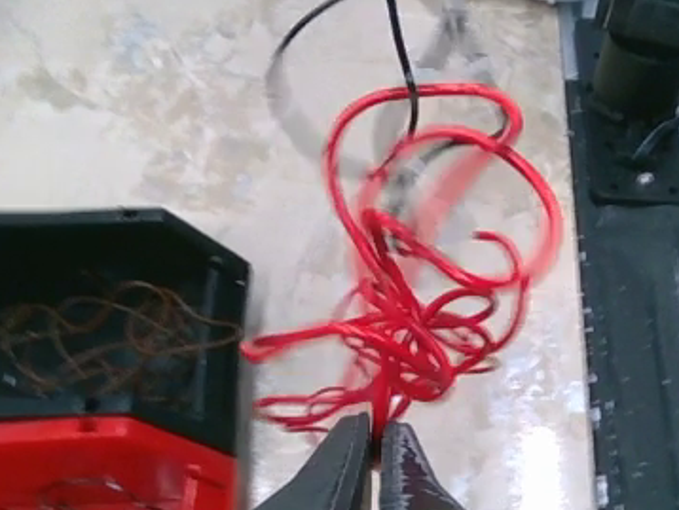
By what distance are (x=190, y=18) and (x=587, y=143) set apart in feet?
1.10

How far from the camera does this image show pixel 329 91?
22.55 inches

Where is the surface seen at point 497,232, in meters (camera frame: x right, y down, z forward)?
(0.105, -0.015, 0.483)

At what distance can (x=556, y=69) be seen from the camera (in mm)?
585

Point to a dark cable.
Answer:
[395,27]

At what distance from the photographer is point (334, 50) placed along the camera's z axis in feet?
1.98

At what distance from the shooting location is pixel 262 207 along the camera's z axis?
0.50m

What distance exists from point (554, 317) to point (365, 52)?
0.912 ft

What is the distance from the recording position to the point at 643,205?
1.594 feet

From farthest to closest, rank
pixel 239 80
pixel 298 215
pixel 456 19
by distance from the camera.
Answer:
pixel 456 19 > pixel 239 80 > pixel 298 215

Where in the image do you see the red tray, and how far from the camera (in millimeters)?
(6, 448), 326 millimeters

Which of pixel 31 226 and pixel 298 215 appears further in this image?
pixel 298 215

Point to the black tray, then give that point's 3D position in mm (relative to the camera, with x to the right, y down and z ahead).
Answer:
(44, 224), at (-150, -15, 397)

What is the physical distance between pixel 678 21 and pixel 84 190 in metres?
0.39

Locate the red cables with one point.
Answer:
[433,283]

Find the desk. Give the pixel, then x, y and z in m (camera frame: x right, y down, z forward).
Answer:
(25, 8), at (-0.254, -0.199, 0.646)

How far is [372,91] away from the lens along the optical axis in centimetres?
57.1

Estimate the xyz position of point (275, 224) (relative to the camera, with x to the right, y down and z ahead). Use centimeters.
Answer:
(-4.0, -1.9, 49.4)

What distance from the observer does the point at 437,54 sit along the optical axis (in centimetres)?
59.8

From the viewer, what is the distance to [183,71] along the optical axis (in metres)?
0.59

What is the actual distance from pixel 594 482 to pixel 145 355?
0.840ft

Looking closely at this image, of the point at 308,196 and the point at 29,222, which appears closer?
the point at 29,222
